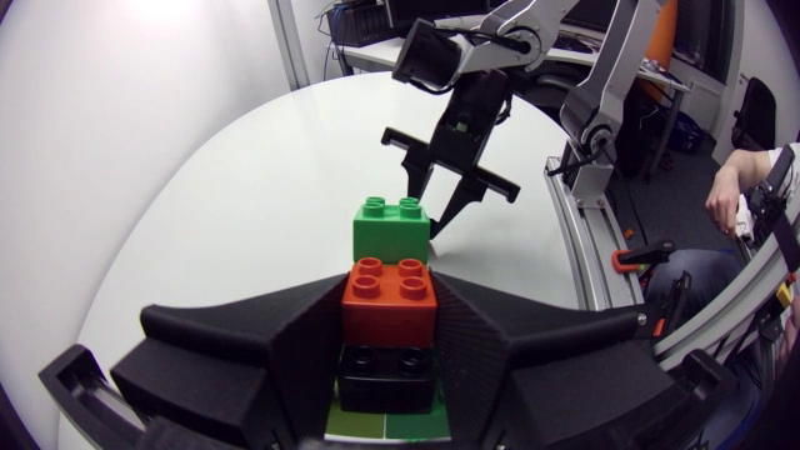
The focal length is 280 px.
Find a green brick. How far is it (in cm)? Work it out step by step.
Position in the image: (390, 225)
Opposite edges: (354, 230), (429, 230)
Size in the image = 429 - 354 = 75 px
True size ~ 3.1 cm
Distance from the camera = focal length * true size / size in the image = 280 * 3.1 / 75 = 11.6 cm
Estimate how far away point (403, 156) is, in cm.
51.6
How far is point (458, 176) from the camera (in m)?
0.457
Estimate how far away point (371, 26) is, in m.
1.151
